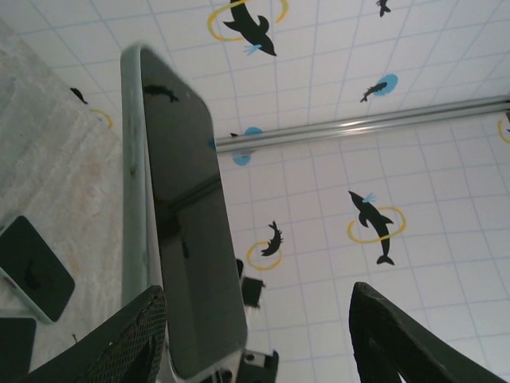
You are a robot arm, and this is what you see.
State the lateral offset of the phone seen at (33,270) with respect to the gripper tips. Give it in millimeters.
left: 287 millimeters
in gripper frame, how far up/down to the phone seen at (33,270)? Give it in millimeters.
down: 198 millimeters
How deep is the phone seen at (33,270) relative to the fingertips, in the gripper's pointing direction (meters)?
0.235 meters
